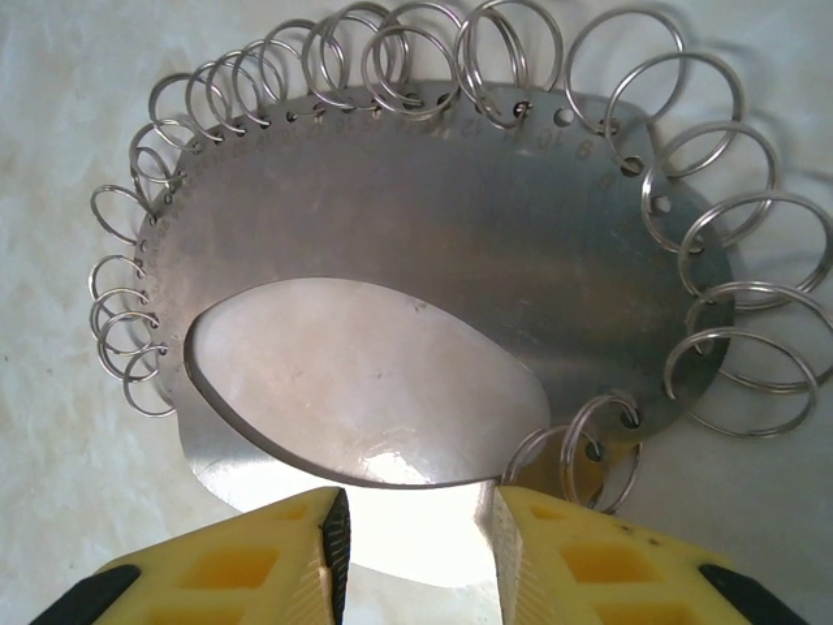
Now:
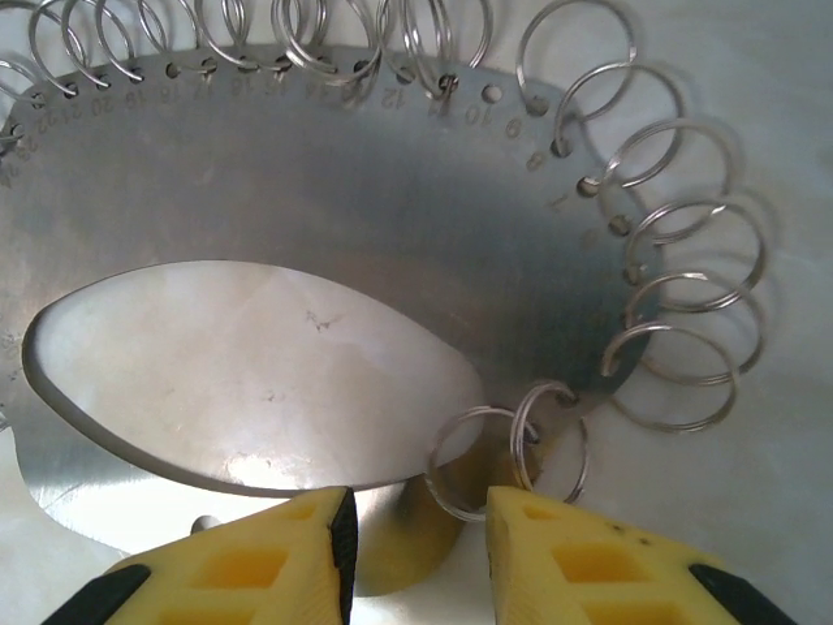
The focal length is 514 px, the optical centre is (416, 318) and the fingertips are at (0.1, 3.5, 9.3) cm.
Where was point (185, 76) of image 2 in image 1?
[301, 119]
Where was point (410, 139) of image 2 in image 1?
[486, 165]
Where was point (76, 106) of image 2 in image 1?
[222, 150]
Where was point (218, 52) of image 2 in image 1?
[321, 98]
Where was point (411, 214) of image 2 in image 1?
[489, 232]
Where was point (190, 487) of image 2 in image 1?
[300, 471]
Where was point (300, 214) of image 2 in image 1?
[390, 236]
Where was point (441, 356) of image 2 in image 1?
[514, 369]
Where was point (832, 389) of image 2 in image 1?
out of view
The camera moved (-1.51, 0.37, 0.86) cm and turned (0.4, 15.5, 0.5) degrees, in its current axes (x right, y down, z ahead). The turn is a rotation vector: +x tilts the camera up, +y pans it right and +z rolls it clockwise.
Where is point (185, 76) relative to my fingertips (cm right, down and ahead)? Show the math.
Same point in image 1: (301, 119)
Lens distortion: small
Without the rotation = (301, 119) rotated by (-0.4, -15.5, -0.5) degrees = (140, 104)
Disparity in x = 140 - 185 = -45 px
Pixels from centre = 140 - 416 = -276 px
Depth = (focal length * move right - pixels from centre * move ahead) / disparity = (514 * (-1.51) - (-276) * 0.86) / (-45) = (-776.14 - (-237.36)) / (-45) = -538.78 / (-45) = 12.0 cm
Right of the camera = (x - centre x) * depth / focal length = (185 - 416) * 12.0 / 514 = -5.4 cm
Down from the camera = (y - centre y) * depth / focal length = (76 - 318) * 12.0 / 514 = -5.6 cm
Offset = (right, down, depth) - fingertips = (-5.4, -5.6, 12.0) - (0.1, 3.5, 9.3) = (-5.5, -9.1, 2.7) cm
Between the fingers? no
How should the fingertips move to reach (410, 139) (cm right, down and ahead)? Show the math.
Same point in image 1: (486, 165)
Lens distortion: small
Without the rotation = (486, 165) rotated by (-0.4, -15.5, -0.5) degrees = (345, 169)
Disparity in x = 345 - 410 = -65 px
Pixels from centre = 345 - 416 = -71 px
Depth = (focal length * move right - pixels from centre * move ahead) / disparity = (514 * (-1.51) - (-71) * 0.86) / (-65) = (-776.14 - (-61.06)) / (-65) = -715.08 / (-65) = 11.0 cm
Right of the camera = (x - centre x) * depth / focal length = (410 - 416) * 11.0 / 514 = -0.1 cm
Down from the camera = (y - centre y) * depth / focal length = (139 - 318) * 11.0 / 514 = -3.8 cm
Offset = (right, down, depth) - fingertips = (-0.1, -3.8, 11.0) - (0.1, 3.5, 9.3) = (-0.2, -7.3, 1.7) cm
Between the fingers? no
